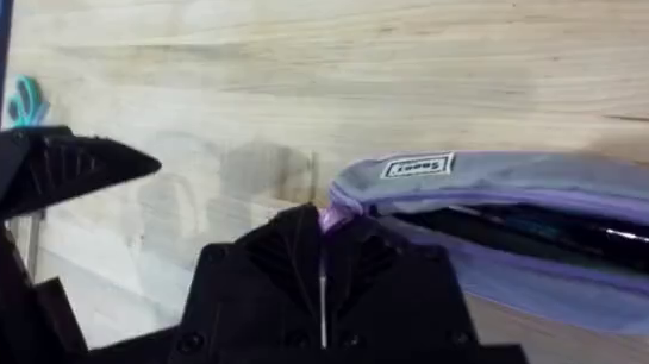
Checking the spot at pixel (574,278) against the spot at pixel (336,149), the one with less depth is the spot at pixel (574,278).
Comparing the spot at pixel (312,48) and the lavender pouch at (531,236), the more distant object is the spot at pixel (312,48).
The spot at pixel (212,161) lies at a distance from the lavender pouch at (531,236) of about 30.1 centimeters.
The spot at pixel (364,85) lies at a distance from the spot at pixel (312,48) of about 6.3 centimeters.
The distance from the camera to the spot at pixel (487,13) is 29.8 centimeters.
